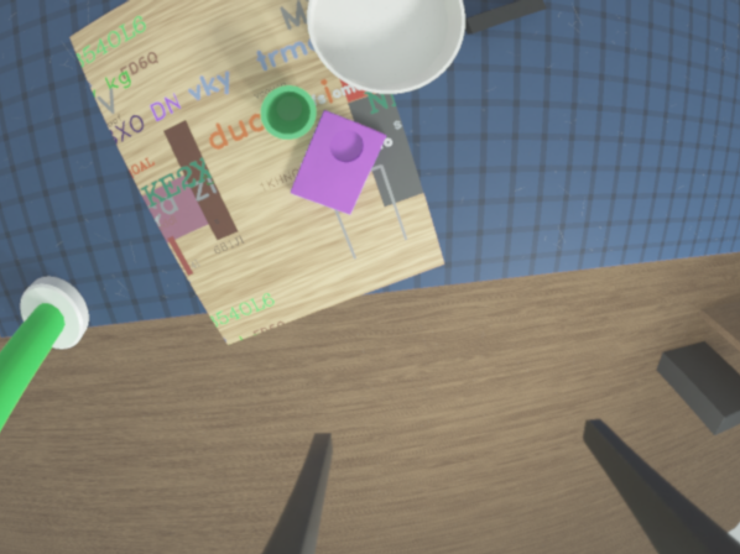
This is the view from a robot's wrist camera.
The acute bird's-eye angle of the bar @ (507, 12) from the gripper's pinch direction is 23°.
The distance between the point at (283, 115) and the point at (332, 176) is 0.076 m.
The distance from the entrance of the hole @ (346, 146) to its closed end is 0.007 m.
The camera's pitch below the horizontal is 62°.
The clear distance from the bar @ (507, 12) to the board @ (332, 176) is 0.132 m.
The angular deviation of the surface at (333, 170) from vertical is 90°.
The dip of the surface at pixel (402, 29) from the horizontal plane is 0°.
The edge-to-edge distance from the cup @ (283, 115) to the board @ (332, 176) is 0.012 m.
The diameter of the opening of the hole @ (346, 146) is 0.032 m.
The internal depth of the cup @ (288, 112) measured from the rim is 0.040 m.
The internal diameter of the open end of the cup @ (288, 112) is 0.038 m.
